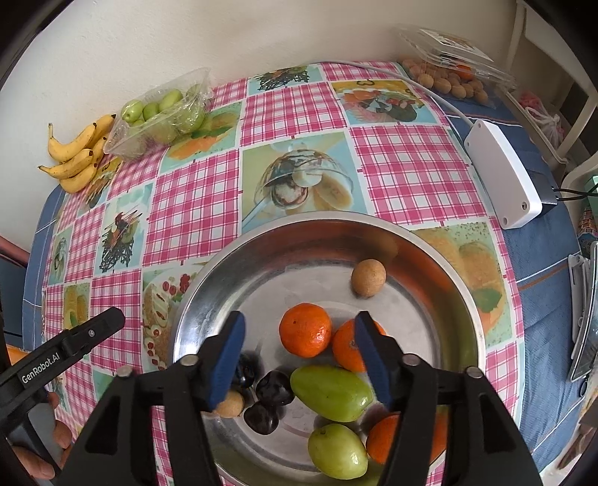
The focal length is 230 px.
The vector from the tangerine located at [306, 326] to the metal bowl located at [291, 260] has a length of 0.058 meters.
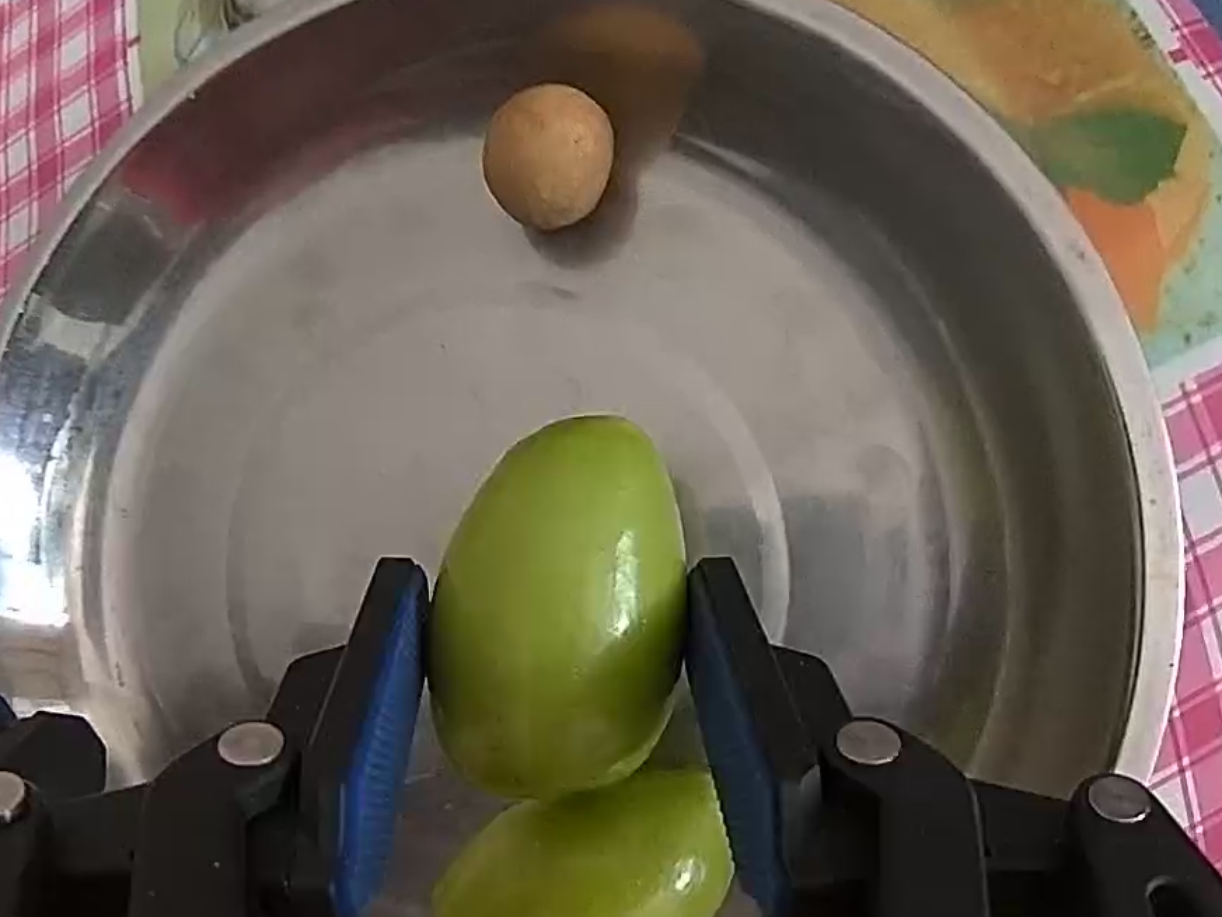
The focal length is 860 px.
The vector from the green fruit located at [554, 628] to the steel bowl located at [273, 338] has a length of 0.105 meters.
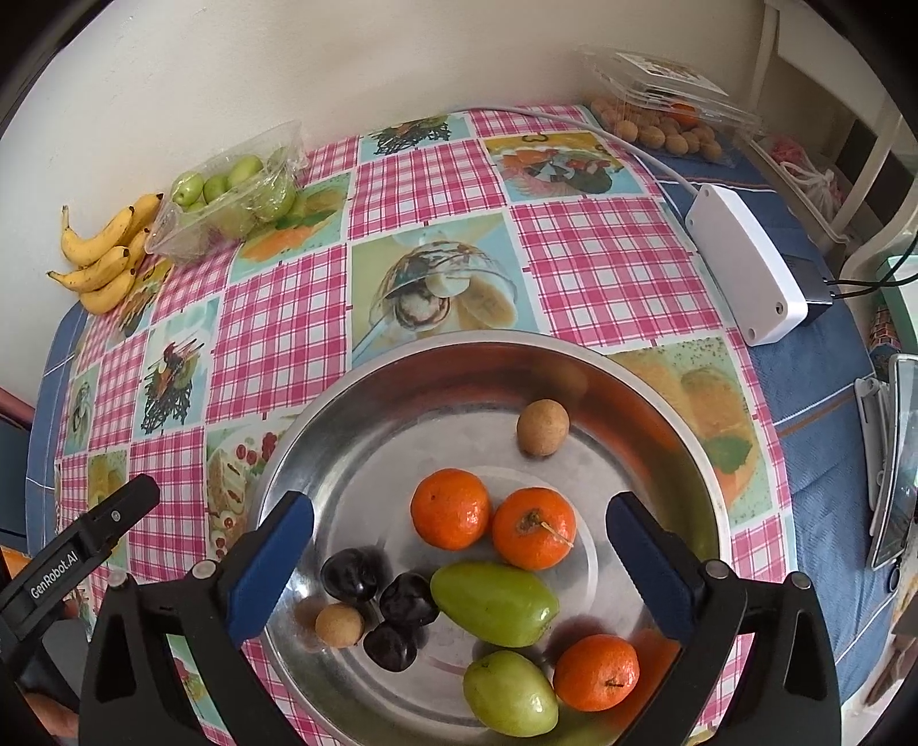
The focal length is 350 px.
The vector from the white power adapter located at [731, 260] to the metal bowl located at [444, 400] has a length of 0.213 meters.
